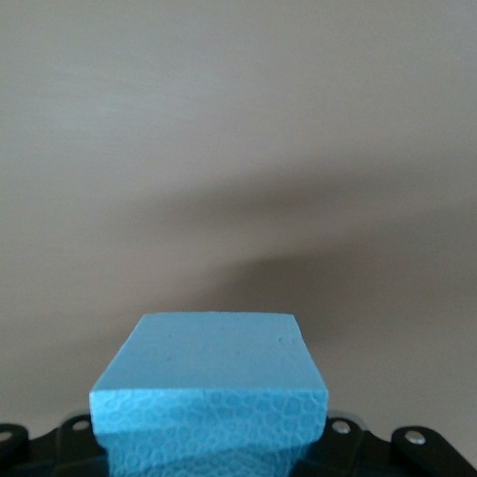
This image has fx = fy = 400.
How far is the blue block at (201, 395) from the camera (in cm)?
10.6
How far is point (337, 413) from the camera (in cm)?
32.8
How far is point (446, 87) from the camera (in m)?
0.269
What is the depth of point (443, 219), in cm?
29.2
